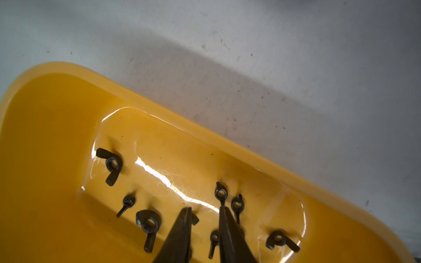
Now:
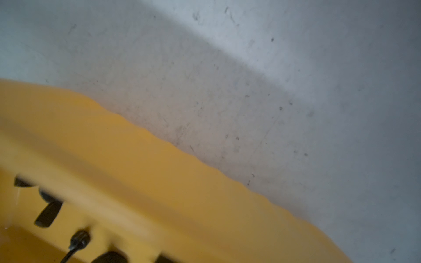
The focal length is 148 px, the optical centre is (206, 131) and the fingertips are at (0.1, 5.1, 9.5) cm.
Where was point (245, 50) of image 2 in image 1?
[235, 63]
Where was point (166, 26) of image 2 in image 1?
[186, 53]
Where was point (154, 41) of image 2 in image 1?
[179, 63]
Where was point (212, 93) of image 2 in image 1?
[216, 91]
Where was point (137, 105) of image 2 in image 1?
[169, 103]
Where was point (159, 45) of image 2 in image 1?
[181, 65]
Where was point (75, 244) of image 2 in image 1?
[125, 204]
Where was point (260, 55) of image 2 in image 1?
[244, 65]
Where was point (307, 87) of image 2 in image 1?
[278, 82]
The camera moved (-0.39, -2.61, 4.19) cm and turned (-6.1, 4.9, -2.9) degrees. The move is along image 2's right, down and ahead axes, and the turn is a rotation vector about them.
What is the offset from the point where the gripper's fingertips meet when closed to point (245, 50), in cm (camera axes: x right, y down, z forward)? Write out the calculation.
Same point in image 1: (235, 63)
Lens distortion: small
Corrected for the turn = (235, 63) rotated by (6.1, -4.9, 2.9) degrees = (227, 45)
Shift in x = 227 - 245 = -18 px
Pixels from centre = 227 - 206 = 21 px
Depth = (focal length × move right - pixels from centre × move ahead) / shift = (148 × (-0.39) - 21 × 4.19) / (-18) = (-57.72 - 87.99) / (-18) = -145.71 / (-18) = 8.1 cm
Right of the camera ≈ 2.1 cm
Down from the camera ≈ -4.2 cm
Offset = (right, down, depth) - fingertips = (2.1, -4.2, 8.1) - (0.1, 5.1, 9.5) = (2.0, -9.3, -1.4) cm
Between the fingers? no
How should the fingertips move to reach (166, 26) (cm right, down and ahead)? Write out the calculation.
Same point in image 1: (186, 53)
Lens distortion: small, but non-square pixels can throw off triangulation
Depth by eye ≈ 7.8 cm
Right of the camera ≈ -2.1 cm
Down from the camera ≈ -5.2 cm
Offset = (right, down, depth) - fingertips = (-2.1, -5.2, 7.8) - (0.1, 5.1, 9.5) = (-2.2, -10.3, -1.7) cm
Between the fingers? no
